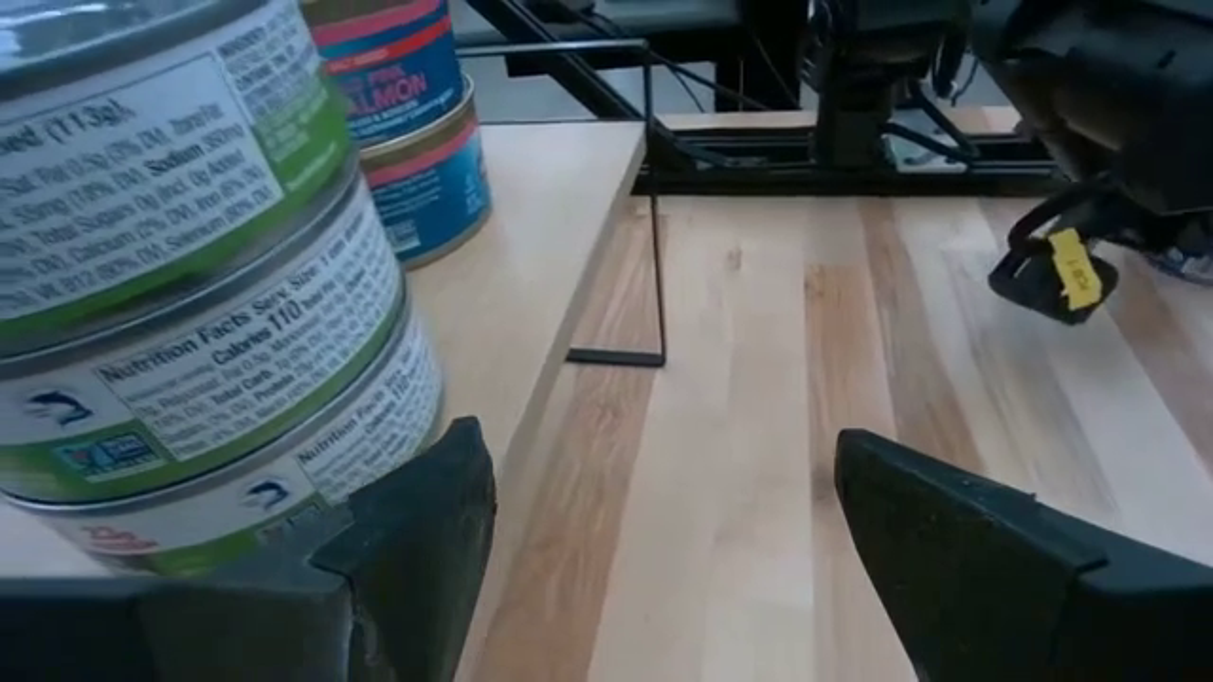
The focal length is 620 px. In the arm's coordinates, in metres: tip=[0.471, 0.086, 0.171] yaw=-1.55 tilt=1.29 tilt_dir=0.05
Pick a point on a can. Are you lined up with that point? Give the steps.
Can: at (175, 139)
Spot straight below the gripper: below the picture
Gap right in the picture ≈ -0.064 m
Gap up in the picture ≈ 0.005 m
Picture right, in the arm's axes = (cos(yaw), sin(yaw)) = (cos(-1.55), sin(-1.55)) = (0.021, -1.000)
Picture up, in the arm's axes = (-sin(yaw), cos(yaw)) = (1.000, 0.021)
Move = gap right × picture right + gap up × picture up = -0.064 × (0.021, -1.000) + 0.005 × (1.000, 0.021) = (0.004, 0.064) m
Goal = tip + move = (0.471, 0.086) + (0.004, 0.064) = (0.475, 0.150) m
Distance to move = √(0.004² + 0.064²) = 0.064 m
Lined up (within 0.02 m)? 0.064 ≥ 0.02, so no
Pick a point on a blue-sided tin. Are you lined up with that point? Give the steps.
Blue-sided tin: at (385, 38)
Spot straight below the gripper: below the picture
Gap right in the picture ≈ -0.069 m
Gap up in the picture ≈ 0.107 m
Picture right, in the arm's axes = (cos(yaw), sin(yaw)) = (cos(-1.55), sin(-1.55)) = (0.021, -1.000)
Picture up, in the arm's axes = (-sin(yaw), cos(yaw)) = (1.000, 0.021)
Move = gap right × picture right + gap up × picture up = -0.069 × (0.021, -1.000) + 0.107 × (1.000, 0.021) = (0.106, 0.071) m
Goal = tip + move = (0.471, 0.086) + (0.106, 0.071) = (0.577, 0.157) m
Distance to move = √(0.106² + 0.071²) = 0.128 m
Lined up (within 0.02 m)? 0.128 ≥ 0.02, so no
